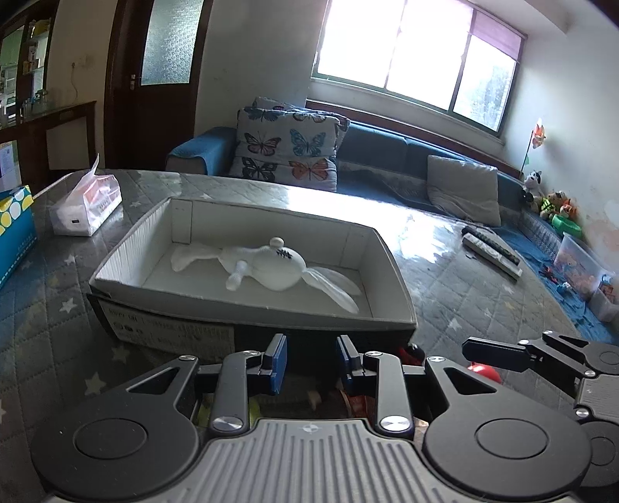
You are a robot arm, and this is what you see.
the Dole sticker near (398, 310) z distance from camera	Dole sticker not found
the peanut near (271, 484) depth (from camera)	can't see any peanut
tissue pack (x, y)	(87, 207)
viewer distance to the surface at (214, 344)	8.3 in
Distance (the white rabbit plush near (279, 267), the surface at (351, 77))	102.8 in
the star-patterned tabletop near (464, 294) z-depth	16.1 in
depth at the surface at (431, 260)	18.6 in
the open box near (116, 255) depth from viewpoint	8.7 in
